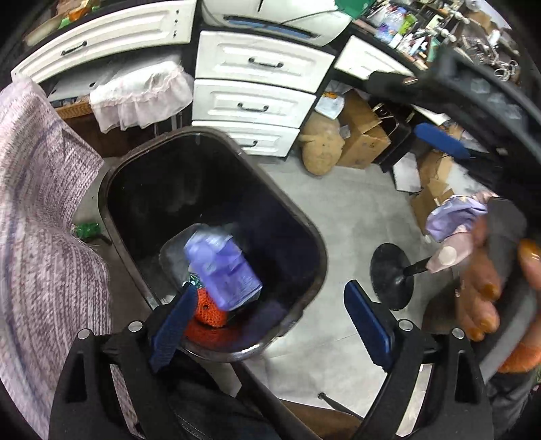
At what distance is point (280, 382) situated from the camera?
0.603 m

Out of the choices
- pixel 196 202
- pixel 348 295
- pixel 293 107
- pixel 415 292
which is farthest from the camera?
pixel 415 292

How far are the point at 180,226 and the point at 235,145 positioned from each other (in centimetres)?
28.8

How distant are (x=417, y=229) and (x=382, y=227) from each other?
15.03 inches

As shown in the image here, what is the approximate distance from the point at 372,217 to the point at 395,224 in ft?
0.648

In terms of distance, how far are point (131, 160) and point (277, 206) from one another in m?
0.217

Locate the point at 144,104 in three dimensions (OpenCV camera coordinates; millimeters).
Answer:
(-406, -396, 489)

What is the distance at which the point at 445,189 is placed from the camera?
44.46 inches

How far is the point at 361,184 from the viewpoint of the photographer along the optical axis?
1.124 metres

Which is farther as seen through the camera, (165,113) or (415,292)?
(415,292)

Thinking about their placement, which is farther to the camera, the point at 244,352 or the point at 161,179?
the point at 161,179

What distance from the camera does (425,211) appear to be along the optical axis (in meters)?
1.124

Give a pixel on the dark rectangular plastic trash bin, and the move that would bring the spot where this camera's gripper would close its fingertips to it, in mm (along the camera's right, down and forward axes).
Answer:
[298,217], offset (34, -48, 131)

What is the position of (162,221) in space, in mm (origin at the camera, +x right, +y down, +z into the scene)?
(-233, -13, 401)

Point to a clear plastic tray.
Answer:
(172, 247)

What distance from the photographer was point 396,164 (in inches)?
49.14

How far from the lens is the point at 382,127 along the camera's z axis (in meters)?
1.019

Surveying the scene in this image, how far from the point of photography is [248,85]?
1.854 feet

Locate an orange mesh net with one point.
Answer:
[208,310]

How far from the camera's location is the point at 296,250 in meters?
0.296
